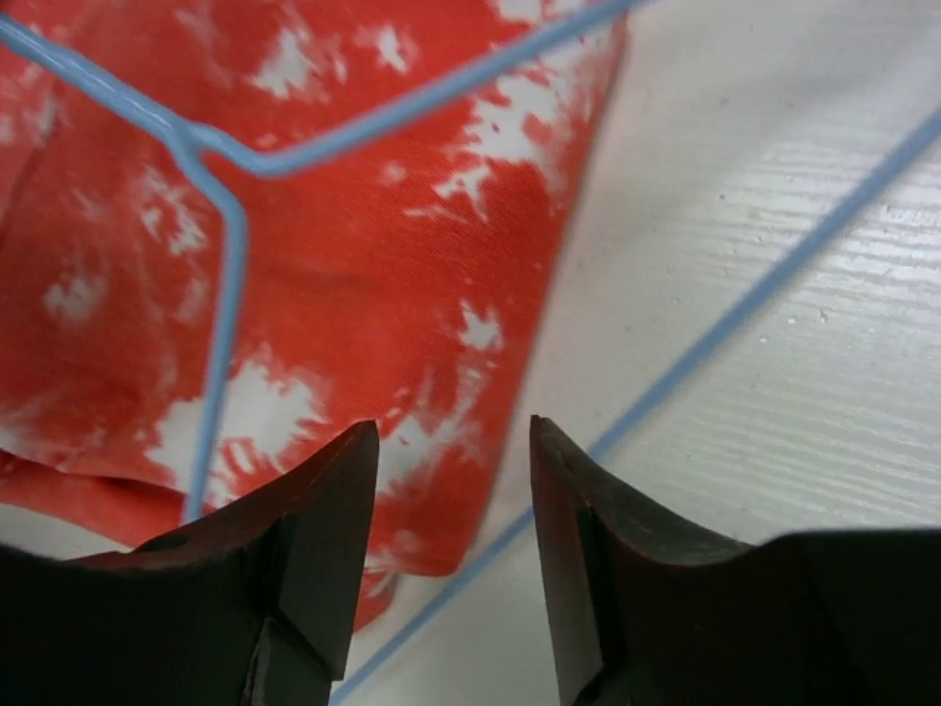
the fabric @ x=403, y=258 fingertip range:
0.053 meters
